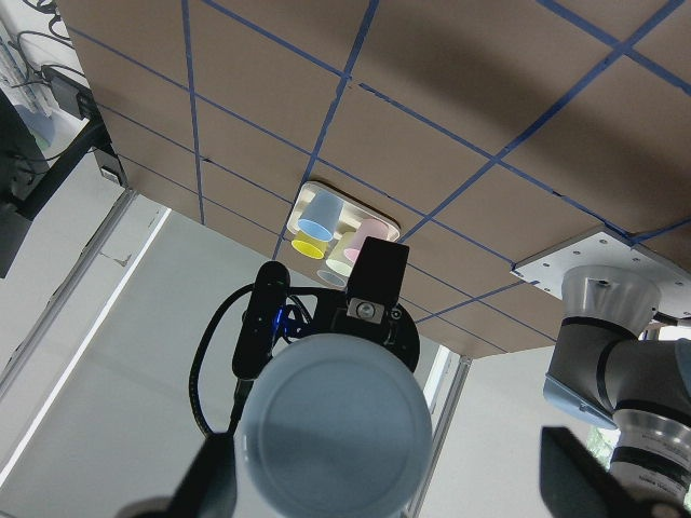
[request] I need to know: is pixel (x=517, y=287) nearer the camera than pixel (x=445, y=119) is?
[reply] no
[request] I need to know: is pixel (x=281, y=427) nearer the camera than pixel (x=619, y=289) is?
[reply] yes
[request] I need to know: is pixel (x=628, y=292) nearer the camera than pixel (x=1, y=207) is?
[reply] yes
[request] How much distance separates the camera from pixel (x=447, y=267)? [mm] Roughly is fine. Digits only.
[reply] 1090
